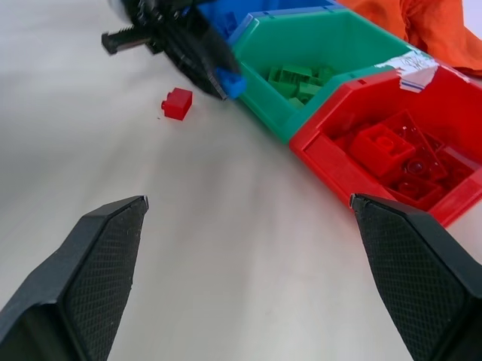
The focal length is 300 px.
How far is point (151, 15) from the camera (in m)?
0.21
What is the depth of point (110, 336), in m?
0.07
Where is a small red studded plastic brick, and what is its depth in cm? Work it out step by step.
Pixel: (178, 103)
Edge pixels: (165, 100), (190, 107)
Apparent size = sqrt((190 - 165)^2 + (107 - 100)^2) = 26 px
True size: about 2.4 cm
Distance from the camera = focal length * true size / apparent size = 300 * 2.4 / 26 = 27.7 cm
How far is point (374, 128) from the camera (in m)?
0.22
